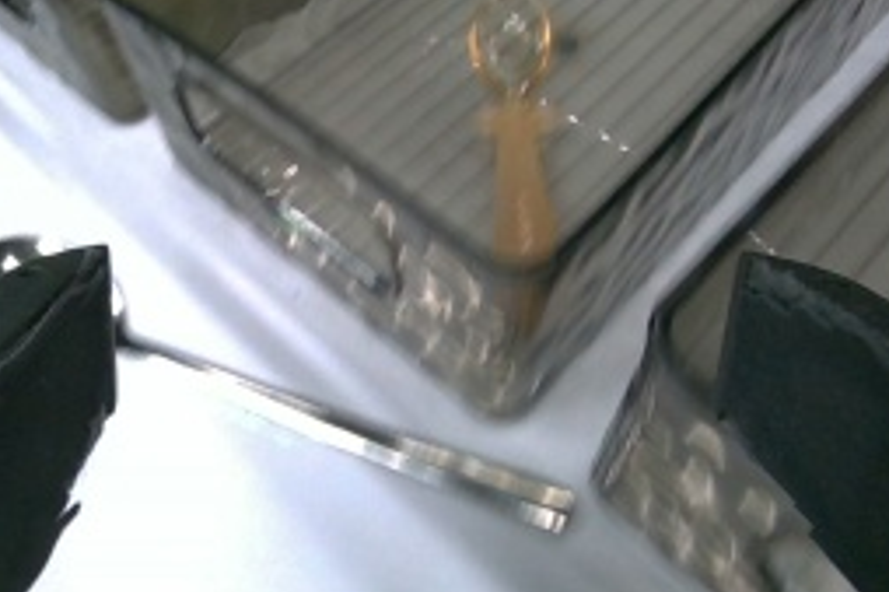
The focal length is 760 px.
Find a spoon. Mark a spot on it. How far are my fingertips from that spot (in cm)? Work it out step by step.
Where the fingertips would meet: pixel (399, 272), depth: about 11.2 cm
Spoon: pixel (512, 19), depth: about 28.7 cm
Forward = object depth - fingertip depth = 28.7 - 11.2 = 17.5 cm
Right of the fingertips: about 5.7 cm
Down from the fingertips: about -8.5 cm
Straight-line distance = sqrt(forward^2 + right^2 + down^2) = sqrt(17.5^2 + 5.7^2 + (-8.5)^2) = 20.3 cm
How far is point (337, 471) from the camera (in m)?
0.20
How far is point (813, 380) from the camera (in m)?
0.08
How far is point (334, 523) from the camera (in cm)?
19.0
